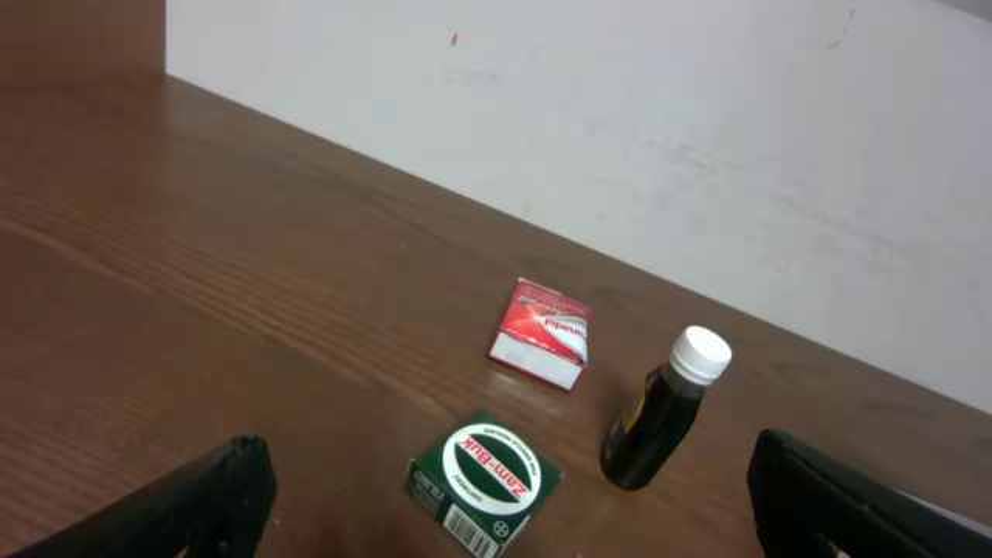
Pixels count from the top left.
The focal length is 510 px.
* **fingertip distance (the green Zam-Buk box @ [481, 479]):** 18 centimetres
* **viewer distance to the dark bottle:** 30 centimetres
* **fingertips → the red box @ [543, 335]:** 28 centimetres
* **claw tip to the white cap distance:** 21 centimetres
